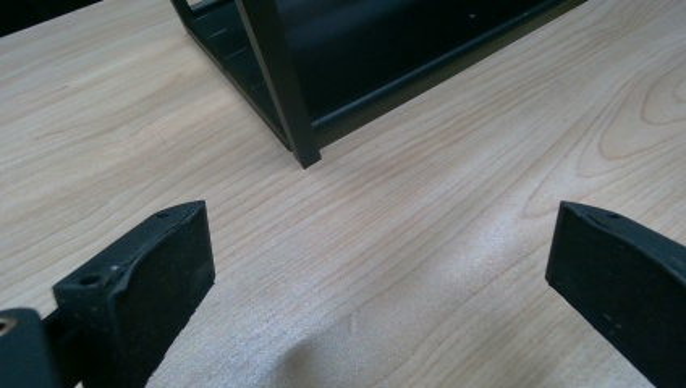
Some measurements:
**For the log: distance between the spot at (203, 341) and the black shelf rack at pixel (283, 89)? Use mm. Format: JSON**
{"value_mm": 129}

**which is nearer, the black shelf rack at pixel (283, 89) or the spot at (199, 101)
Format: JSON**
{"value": "black shelf rack at pixel (283, 89)"}

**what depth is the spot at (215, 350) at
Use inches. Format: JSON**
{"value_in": 6.3}

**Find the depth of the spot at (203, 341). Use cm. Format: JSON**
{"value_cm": 16.3}

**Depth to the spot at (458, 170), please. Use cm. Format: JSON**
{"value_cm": 20.0}

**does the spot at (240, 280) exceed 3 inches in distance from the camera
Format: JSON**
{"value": true}

